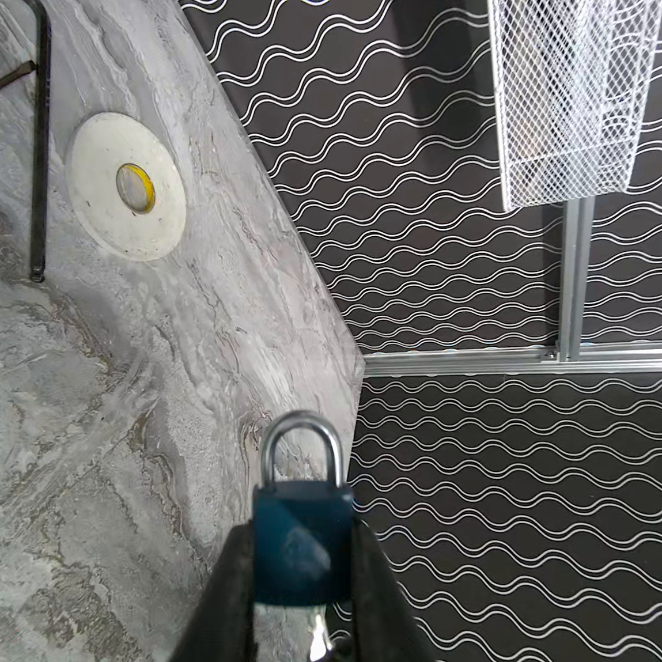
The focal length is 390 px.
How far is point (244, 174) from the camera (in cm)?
51.4
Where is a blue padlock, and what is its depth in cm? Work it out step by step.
Location: (301, 510)
Edges: (253, 508), (352, 508)
Apparent span = 352 − 253 = 99 px
True span ≈ 2.3 cm
Distance from the camera = focal length × true span / apparent span = 390 × 2.3 / 99 = 9.1 cm
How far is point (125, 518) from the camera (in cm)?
32.7
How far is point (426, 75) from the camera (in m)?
0.462
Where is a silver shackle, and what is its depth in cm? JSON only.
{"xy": [301, 419], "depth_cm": 9.3}
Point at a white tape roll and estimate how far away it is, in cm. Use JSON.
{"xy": [128, 205], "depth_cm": 34.4}
